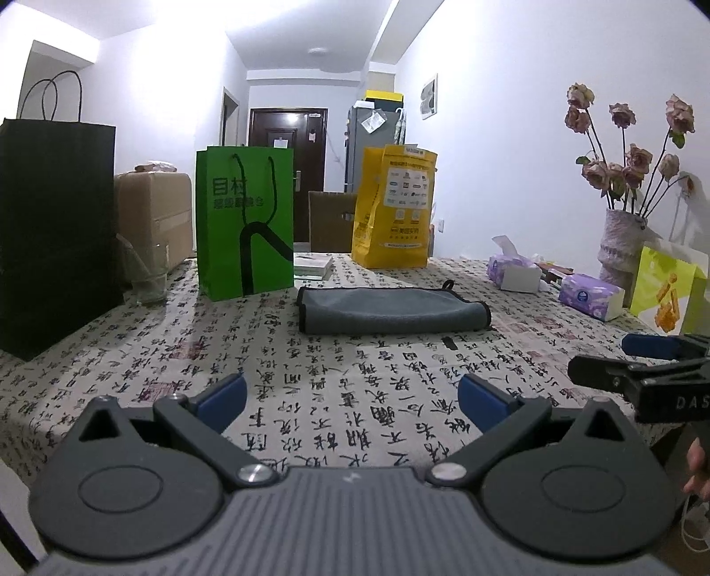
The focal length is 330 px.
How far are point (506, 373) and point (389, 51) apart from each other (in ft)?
12.839

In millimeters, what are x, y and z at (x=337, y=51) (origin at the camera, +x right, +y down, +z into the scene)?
(-188, -3097, 3355)

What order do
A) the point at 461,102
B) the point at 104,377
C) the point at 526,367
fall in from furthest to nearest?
the point at 461,102 → the point at 526,367 → the point at 104,377

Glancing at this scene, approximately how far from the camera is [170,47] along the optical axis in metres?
2.150

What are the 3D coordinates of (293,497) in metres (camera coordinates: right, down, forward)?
(-0.011, 0.037, 0.051)

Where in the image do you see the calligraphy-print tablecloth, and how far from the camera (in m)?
[311, 398], 0.317 m

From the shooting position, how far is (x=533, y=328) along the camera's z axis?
51.2 cm

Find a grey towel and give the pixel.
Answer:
(393, 310)

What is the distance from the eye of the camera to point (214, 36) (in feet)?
7.789

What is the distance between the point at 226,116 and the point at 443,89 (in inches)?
112.73

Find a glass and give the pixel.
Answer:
(148, 275)

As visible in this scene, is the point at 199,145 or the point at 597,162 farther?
the point at 199,145

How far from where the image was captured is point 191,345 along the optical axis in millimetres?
392

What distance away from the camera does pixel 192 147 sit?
8.318 ft

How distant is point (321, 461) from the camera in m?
0.235

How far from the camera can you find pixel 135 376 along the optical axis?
12.15 inches

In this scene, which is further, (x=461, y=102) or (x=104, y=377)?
(x=461, y=102)

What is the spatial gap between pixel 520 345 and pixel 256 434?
1.260ft

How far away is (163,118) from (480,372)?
10.727 ft

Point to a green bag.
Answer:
(245,227)

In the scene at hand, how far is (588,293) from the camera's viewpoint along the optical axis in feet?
1.871

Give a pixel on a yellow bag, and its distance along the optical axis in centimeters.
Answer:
(394,208), 76.4 centimeters

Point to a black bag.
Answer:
(53, 239)
